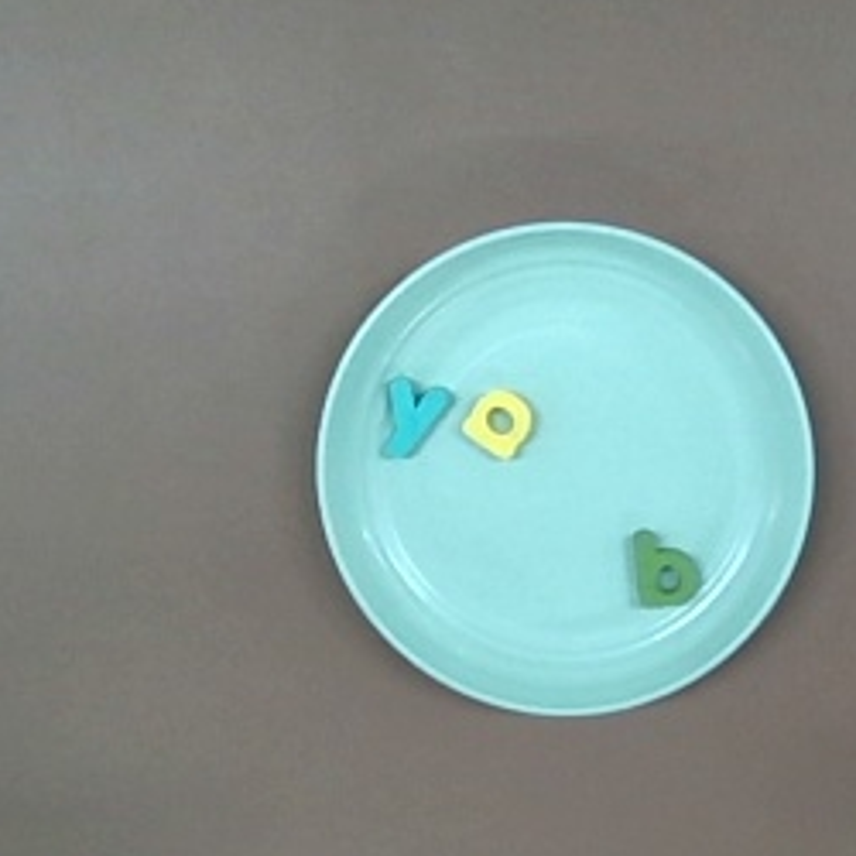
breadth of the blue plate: 19.7cm
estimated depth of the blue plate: 55.5cm
